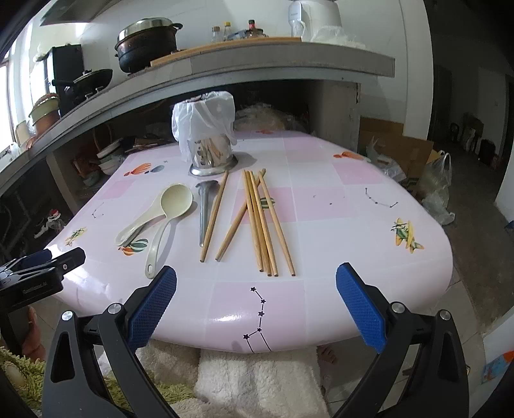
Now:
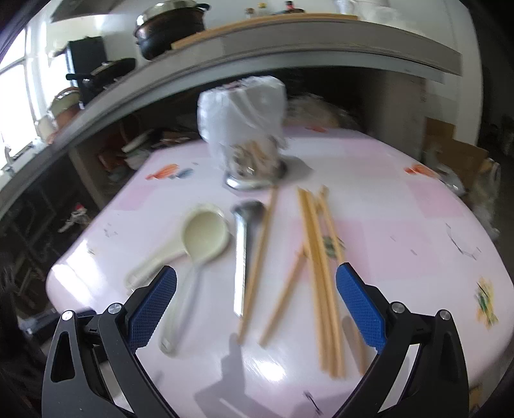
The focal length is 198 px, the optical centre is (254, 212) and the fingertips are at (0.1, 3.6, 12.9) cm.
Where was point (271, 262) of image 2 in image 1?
[223, 214]
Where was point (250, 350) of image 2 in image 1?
[210, 263]
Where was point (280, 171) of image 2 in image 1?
[232, 162]
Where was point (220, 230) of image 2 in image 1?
[187, 197]
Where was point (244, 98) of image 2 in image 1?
[204, 107]
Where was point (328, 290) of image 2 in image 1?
[262, 226]
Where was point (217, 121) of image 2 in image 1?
[186, 123]
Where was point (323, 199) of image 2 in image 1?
[261, 176]
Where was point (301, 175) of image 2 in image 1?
[248, 163]
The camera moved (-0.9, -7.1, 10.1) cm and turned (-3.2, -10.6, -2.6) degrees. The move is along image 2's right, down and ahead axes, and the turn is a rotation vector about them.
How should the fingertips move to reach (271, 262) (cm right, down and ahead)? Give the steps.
Match in image 1: (223, 214)
Lens distortion: small
Without the rotation = (223, 214) rotated by (3.2, 10.6, 2.6) degrees = (260, 202)
Parallax in y = 202 − 262 = -60 px
Pixels from centre = 202 − 212 = -10 px
Depth = (focal length × move down − pixels from centre × move ahead) ÷ parallax = (198 × (-7.1) − (-10) × 10.1) ÷ (-60) = (-1405.8 − (-101)) ÷ (-60) = -1304.8 ÷ (-60) = 21.7 cm
Right of the camera ≈ 1.9 cm
Down from the camera ≈ 5.7 cm
From the fingertips = (right, down, depth) − fingertips = (1.9, 5.7, 21.7) − (0.1, 3.6, 12.9) = (1.8, 2.1, 8.8) cm
Would the fingertips close on that exact spot? no
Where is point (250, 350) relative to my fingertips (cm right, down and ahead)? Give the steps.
Match in image 1: (210, 263)
Lens distortion: too large to triangulate
Estimated depth ≈ 14.2 cm
Right of the camera ≈ -0.4 cm
Down from the camera ≈ 12.0 cm
From the fingertips = (right, down, depth) − fingertips = (-0.4, 12.0, 14.2) − (0.1, 3.6, 12.9) = (-0.5, 8.4, 1.3) cm
Would the fingertips close on that exact spot? no
